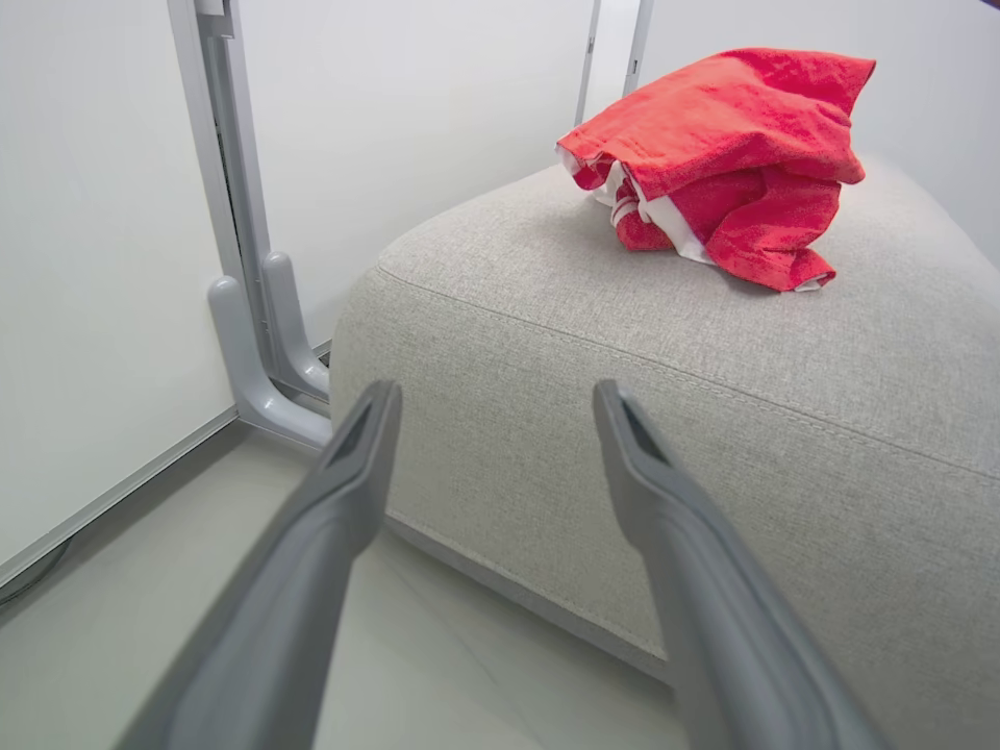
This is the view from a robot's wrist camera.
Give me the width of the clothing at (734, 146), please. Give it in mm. 203 mm
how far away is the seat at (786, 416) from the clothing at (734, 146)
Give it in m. 0.164 m
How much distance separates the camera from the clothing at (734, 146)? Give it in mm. 309 mm
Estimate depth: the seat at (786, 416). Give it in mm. 278 mm
